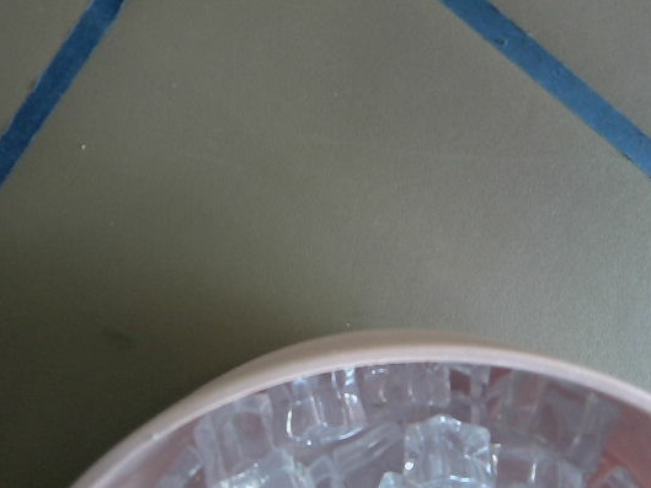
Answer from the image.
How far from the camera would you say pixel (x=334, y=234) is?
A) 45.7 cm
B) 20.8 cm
B
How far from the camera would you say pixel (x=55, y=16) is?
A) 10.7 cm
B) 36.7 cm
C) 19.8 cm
C
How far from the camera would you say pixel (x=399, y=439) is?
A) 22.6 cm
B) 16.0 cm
B
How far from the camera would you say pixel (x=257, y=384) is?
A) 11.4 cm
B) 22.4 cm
A
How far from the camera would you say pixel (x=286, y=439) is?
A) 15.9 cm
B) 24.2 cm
A
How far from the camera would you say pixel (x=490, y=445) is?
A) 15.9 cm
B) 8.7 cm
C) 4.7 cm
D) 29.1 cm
A
